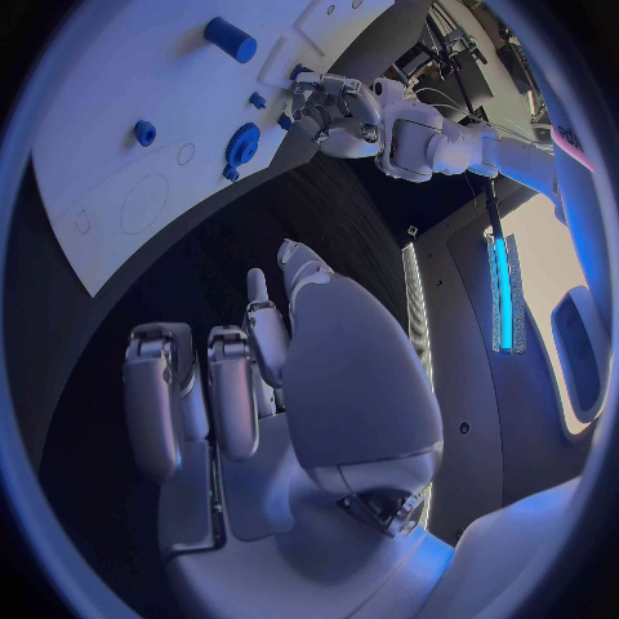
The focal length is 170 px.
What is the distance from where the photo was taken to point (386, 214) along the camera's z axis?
8.353 feet

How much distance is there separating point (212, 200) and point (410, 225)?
3.036m

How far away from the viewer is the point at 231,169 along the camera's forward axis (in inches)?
8.75

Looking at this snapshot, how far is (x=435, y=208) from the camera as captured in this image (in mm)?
2071

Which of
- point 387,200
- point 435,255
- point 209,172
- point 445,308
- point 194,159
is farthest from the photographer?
point 387,200

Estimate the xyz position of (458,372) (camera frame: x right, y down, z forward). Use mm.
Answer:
(1237, 405, 1046)

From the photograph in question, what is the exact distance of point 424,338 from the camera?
1.473 metres

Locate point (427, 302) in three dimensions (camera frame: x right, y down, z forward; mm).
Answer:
(1370, -67, 1669)

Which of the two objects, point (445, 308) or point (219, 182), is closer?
point (219, 182)

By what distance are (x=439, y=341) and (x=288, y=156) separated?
168.4 cm

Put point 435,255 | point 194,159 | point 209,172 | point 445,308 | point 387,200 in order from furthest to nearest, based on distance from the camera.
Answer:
point 387,200 → point 435,255 → point 445,308 → point 209,172 → point 194,159

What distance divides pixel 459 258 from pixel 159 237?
8.017 ft

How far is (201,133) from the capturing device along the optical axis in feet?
0.428

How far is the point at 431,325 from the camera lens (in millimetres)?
1483

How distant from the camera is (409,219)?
2.400 meters

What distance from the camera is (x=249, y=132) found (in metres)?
0.185

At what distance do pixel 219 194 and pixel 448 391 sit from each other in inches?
65.37

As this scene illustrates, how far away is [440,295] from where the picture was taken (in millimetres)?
1555

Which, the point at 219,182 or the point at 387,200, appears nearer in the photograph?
the point at 219,182

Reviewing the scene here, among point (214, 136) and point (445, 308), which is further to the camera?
point (445, 308)

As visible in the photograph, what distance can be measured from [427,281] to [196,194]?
7.586 feet

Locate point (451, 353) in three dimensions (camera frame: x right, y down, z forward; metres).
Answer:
(1.265, 0.307, 1.166)

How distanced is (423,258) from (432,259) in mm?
170
